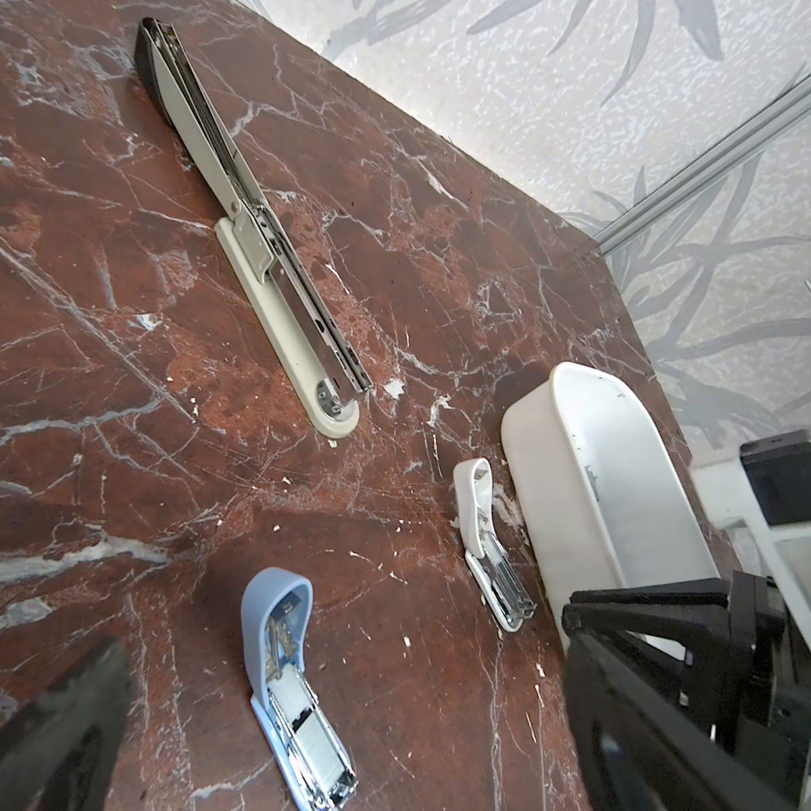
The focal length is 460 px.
If a horizontal line swept down the image from its top edge, which would it touch first, the long beige stapler at [260, 238] or the open blue stapler at [295, 688]?
The long beige stapler
Gust hitting the long beige stapler at [260, 238] on its centre-facing side: would it move right or left in the photo?
Left
